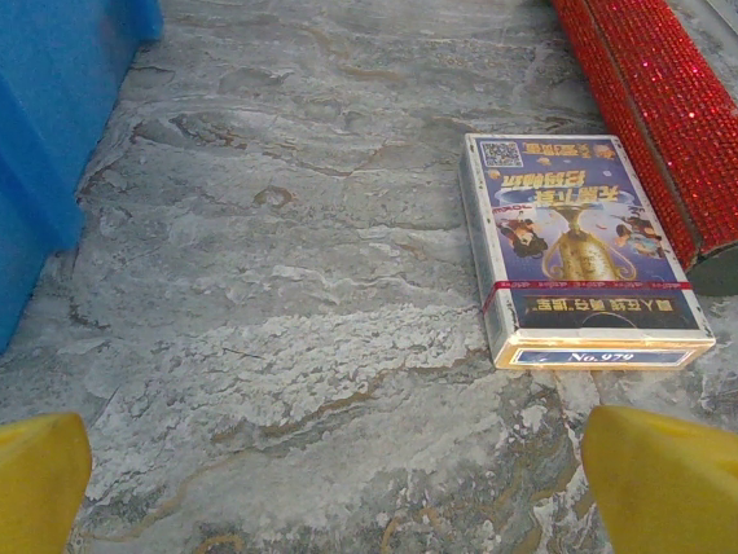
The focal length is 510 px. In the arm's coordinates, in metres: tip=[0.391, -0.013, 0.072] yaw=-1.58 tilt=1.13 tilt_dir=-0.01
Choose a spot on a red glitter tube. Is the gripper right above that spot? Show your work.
Red glitter tube: at (676, 121)
Spot straight below the gripper: (338, 503)
Error right in the image ≈ 0.121 m
Error up in the image ≈ 0.112 m
Image right, in the arm's axes = (cos(yaw), sin(yaw)) = (cos(-1.58), sin(-1.58)) = (-0.009, -1.000)
Image up, in the arm's axes = (-sin(yaw), cos(yaw)) = (1.000, -0.009)
Move = error right × image right + error up × image up = 0.121 × (-0.009, -1.000) + 0.112 × (1.000, -0.009) = (0.111, -0.122) m
Goal = tip + move = (0.391, -0.013) + (0.111, -0.122) = (0.502, -0.135) m
Length of the move = √(0.111² + (-0.122)²) = 0.165 m
Lined up (within 0.02 m)? 0.165 ≥ 0.02, so no
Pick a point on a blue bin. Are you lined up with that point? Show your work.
Blue bin: at (35, 20)
Spot straight below the gripper: (338, 503)
Error right in the image ≈ -0.096 m
Error up in the image ≈ 0.129 m
Image right, in the arm's axes = (cos(yaw), sin(yaw)) = (cos(-1.58), sin(-1.58)) = (-0.009, -1.000)
Image up, in the arm's axes = (-sin(yaw), cos(yaw)) = (1.000, -0.009)
Move = error right × image right + error up × image up = -0.096 × (-0.009, -1.000) + 0.129 × (1.000, -0.009) = (0.130, 0.095) m
Goal = tip + move = (0.391, -0.013) + (0.130, 0.095) = (0.521, 0.082) m
Length of the move = √(0.130² + 0.095²) = 0.161 m
Lined up (within 0.02 m)? 0.161 ≥ 0.02, so no
